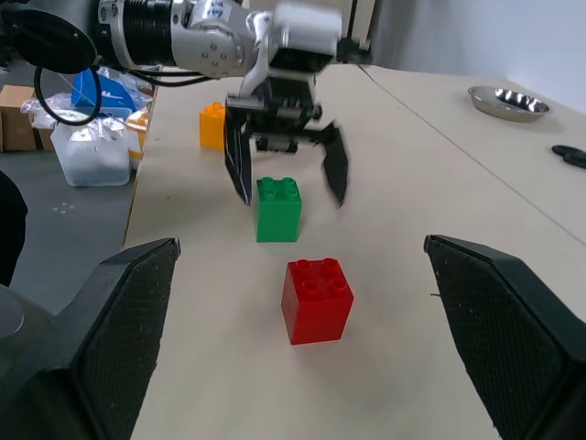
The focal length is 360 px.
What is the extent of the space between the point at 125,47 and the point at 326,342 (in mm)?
273

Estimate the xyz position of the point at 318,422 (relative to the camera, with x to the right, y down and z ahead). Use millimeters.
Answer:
(15, 101, 179)

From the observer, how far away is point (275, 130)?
0.920 ft

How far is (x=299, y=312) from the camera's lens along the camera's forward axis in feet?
0.634

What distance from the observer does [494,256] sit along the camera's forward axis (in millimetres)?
78

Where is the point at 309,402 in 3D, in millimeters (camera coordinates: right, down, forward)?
(11, 95, 186)

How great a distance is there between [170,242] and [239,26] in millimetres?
254

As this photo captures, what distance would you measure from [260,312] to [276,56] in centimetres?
17.3

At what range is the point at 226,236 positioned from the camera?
0.930 ft

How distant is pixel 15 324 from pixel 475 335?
0.413 m

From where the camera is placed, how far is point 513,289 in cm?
6.8

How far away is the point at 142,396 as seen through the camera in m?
0.076

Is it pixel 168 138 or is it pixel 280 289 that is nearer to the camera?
pixel 280 289

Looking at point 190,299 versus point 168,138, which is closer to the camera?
point 190,299

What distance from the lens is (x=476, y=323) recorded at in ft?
0.259

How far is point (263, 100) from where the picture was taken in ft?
0.866

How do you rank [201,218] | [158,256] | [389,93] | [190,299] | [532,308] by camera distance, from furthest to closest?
[389,93] > [201,218] > [190,299] > [158,256] > [532,308]

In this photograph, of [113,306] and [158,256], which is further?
[158,256]

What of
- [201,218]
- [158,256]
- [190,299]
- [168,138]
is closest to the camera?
[158,256]

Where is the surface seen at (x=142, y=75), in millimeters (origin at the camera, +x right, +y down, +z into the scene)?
(-137, -136, 337)

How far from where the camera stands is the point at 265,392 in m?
0.188

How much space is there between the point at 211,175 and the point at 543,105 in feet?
2.104

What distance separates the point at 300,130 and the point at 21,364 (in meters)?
0.258
